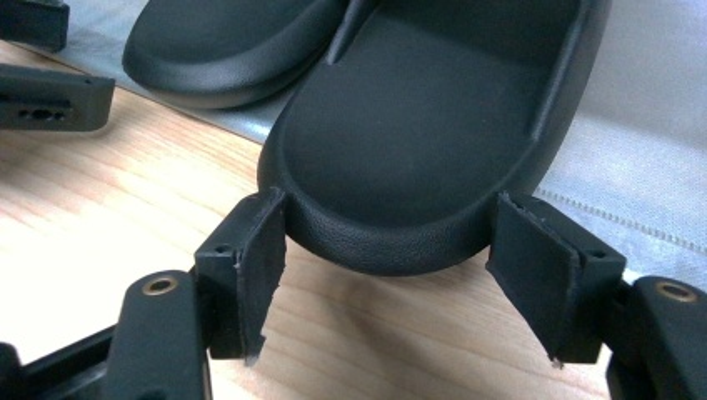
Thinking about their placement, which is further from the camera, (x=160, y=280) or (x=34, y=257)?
(x=34, y=257)

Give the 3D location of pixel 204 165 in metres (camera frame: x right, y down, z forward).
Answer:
(-0.065, -0.015, 0.159)

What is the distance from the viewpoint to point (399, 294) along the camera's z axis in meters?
0.128

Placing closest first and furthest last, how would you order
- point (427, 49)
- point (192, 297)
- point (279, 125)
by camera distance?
point (192, 297) < point (279, 125) < point (427, 49)

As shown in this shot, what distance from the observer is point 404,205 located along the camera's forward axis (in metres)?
0.096

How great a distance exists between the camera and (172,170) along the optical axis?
0.158 m

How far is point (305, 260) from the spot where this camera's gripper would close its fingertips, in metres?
0.038

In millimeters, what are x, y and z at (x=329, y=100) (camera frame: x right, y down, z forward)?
(-9, -36, 134)

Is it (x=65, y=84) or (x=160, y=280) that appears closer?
(x=160, y=280)

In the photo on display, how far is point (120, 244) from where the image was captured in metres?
0.139

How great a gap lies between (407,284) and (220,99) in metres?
0.102

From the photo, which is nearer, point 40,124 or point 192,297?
point 192,297

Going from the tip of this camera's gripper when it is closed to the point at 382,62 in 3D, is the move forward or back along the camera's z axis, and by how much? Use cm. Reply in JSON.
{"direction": "forward", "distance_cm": 3.5}

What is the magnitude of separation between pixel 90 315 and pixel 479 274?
138 mm

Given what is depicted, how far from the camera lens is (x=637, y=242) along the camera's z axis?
0.132m

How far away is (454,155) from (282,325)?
0.260 feet

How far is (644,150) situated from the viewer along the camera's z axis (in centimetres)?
15.8

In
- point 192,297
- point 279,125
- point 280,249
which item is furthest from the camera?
point 279,125

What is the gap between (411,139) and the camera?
0.388 feet

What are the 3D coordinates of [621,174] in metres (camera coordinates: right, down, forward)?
(0.113, -0.011, 0.151)

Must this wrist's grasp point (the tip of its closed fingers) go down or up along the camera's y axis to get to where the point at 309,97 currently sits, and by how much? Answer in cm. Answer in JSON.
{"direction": "up", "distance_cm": 4.5}

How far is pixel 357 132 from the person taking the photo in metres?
0.122

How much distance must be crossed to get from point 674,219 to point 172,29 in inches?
8.57

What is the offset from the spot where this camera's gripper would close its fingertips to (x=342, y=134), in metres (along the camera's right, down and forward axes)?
(-0.012, -0.028, 0.009)

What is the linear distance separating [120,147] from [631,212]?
0.718ft

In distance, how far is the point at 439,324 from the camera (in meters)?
0.122

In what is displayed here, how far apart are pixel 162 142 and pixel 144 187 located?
25mm
